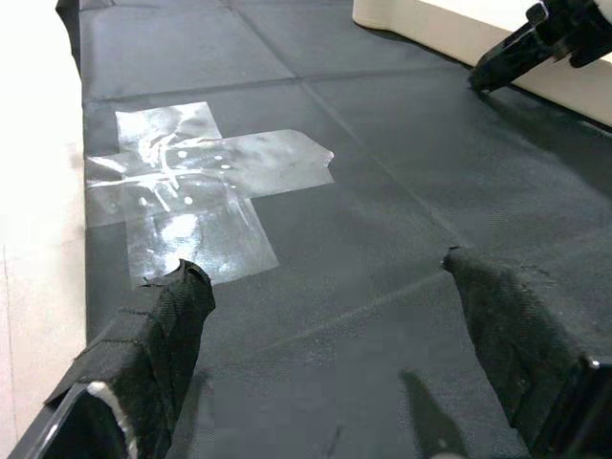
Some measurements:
| less depth (point 155,96 vs point 411,260) | point 411,260 |
| far object point 443,40 vs point 89,281 | point 443,40 |
| point 232,319 distance from viewpoint (cm) | 17.3 |
| point 222,238 depth estimate (cm) | 20.8 |
| point 241,336 camera range (cm) | 16.8 |
